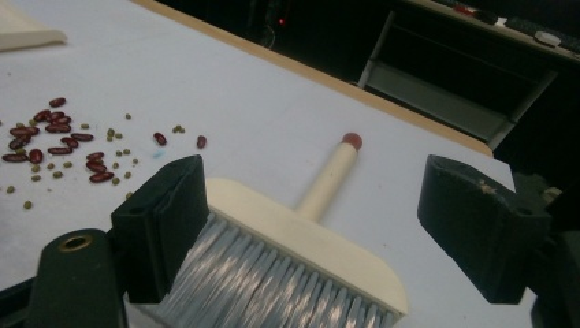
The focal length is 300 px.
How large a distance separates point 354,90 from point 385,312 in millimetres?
401

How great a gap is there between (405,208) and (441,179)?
210 mm

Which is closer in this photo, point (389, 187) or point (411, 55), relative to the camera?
point (389, 187)

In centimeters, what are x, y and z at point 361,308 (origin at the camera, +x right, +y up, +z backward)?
(4.1, -8.2, -16.8)

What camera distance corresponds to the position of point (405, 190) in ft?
0.99

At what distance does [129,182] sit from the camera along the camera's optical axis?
222mm

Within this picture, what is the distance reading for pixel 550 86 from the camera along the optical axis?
134.1 cm

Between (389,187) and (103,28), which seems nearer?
(389,187)

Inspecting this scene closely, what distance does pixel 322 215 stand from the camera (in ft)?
0.80

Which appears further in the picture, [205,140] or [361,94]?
[361,94]

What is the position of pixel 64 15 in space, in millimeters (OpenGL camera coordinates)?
(-314, 207, -413)

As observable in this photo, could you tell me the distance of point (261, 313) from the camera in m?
0.16

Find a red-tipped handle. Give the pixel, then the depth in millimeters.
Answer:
(335, 170), 283 millimeters

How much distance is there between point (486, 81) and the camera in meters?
1.44

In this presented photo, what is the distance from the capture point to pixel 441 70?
150.3 cm

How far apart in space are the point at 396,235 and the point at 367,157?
103 mm

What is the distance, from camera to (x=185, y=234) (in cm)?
8.0

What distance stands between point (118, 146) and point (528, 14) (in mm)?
1748
